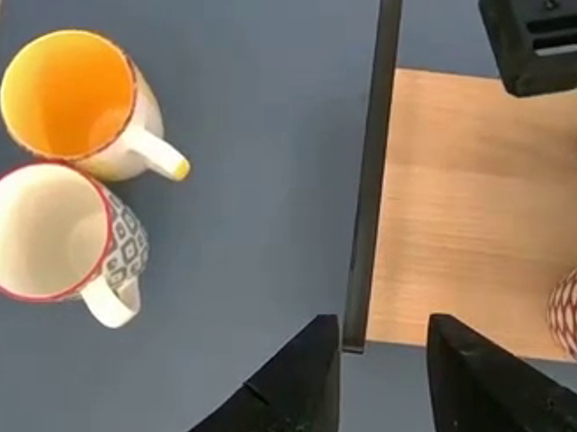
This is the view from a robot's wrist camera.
side shift to align with the grey-patterned white mug: left 0.208 m
the grey-patterned white mug depth from viewpoint: 0.396 m
